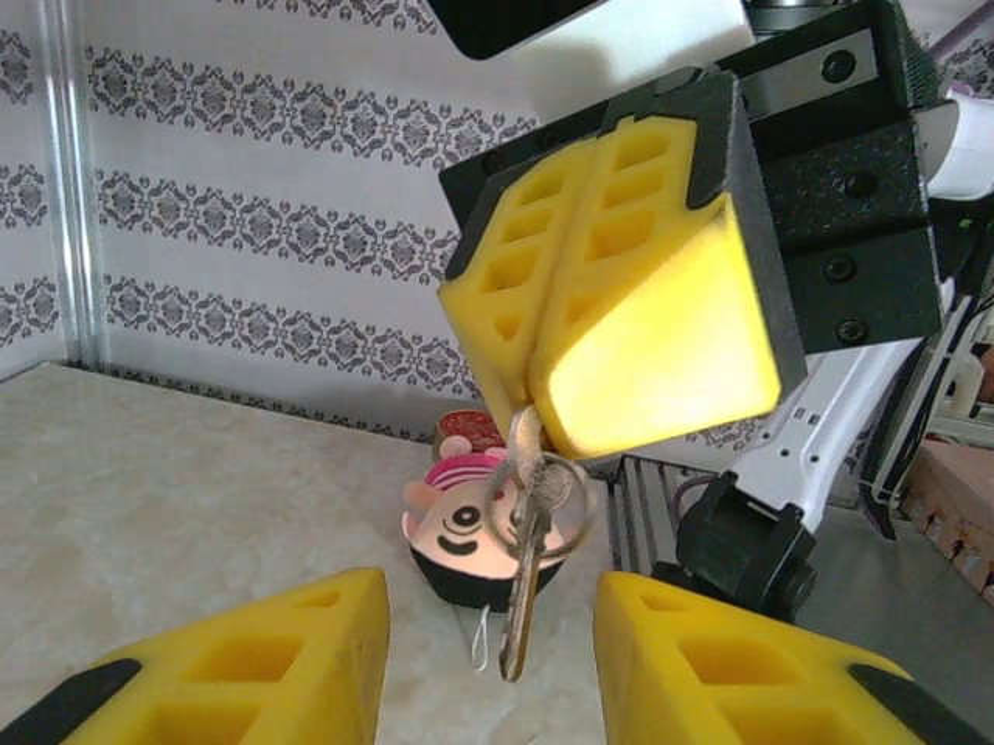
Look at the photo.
The gripper backs away from the cartoon-face toy near <468, 567> by moving to the right.
Distance to the camera of the small pale metal key near <547, 477>, compared with the cartoon-face toy near <468, 567>: closer.
